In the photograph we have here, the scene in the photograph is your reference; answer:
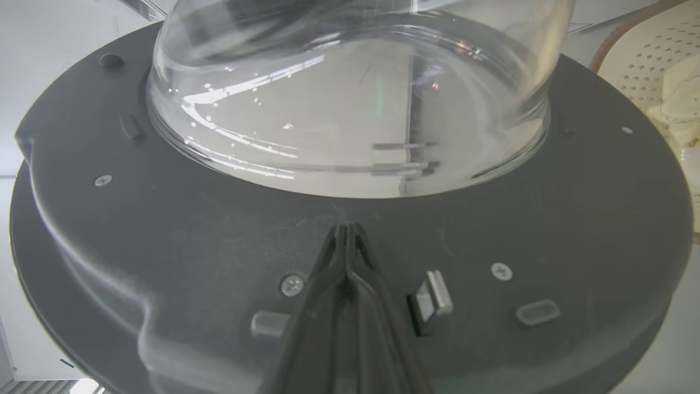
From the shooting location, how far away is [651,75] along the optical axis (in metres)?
0.397

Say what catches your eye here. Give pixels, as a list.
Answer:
- bulging glass window (350, 98)
- latch (432, 299)
